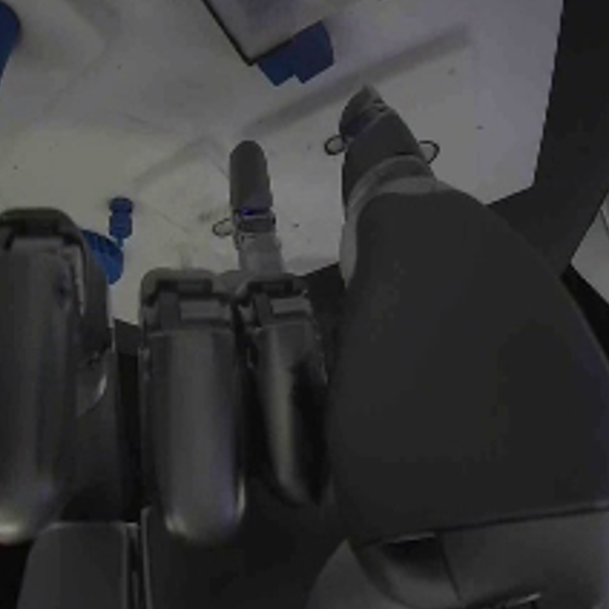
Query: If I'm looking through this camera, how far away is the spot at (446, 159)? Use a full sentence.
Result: The spot at (446, 159) sits 0.207 metres from the camera.
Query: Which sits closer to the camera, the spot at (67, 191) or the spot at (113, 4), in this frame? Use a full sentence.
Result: Measured from the camera, the closer of the spot at (67, 191) and the spot at (113, 4) is the spot at (113, 4).
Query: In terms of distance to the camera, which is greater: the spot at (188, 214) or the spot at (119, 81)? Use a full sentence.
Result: When the spot at (188, 214) and the spot at (119, 81) are compared by camera distance, the farther is the spot at (188, 214).
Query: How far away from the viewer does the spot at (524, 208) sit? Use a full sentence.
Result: The camera sees the spot at (524, 208) at a depth of 0.292 metres.
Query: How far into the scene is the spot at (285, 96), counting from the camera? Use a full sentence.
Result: The distance from the camera to the spot at (285, 96) is 0.160 metres.
